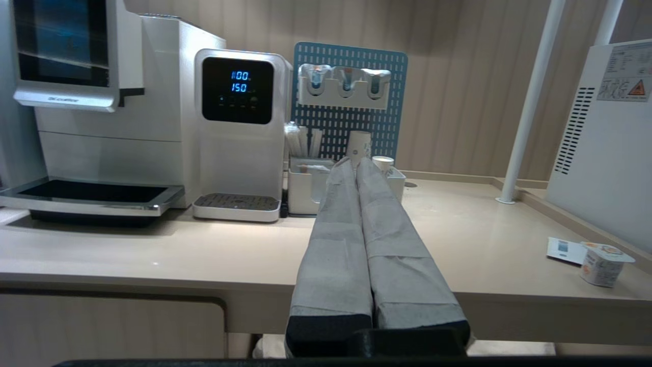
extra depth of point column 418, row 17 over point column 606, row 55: 223 mm
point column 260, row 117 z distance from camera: 689 mm
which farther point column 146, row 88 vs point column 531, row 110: Point column 531, row 110
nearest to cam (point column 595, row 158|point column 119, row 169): Point column 119, row 169
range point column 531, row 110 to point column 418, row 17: 448 mm
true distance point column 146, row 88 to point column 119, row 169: 185 mm
